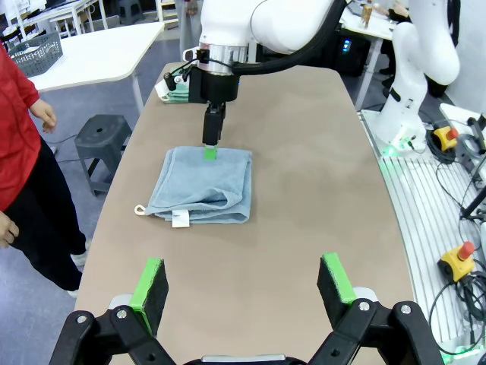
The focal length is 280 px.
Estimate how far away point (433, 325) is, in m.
0.484
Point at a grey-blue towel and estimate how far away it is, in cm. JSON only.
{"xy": [203, 186], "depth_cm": 54.6}
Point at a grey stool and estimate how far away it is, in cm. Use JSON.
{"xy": [107, 137], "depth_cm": 129.6}
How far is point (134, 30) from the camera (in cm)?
114.5
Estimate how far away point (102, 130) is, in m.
1.331
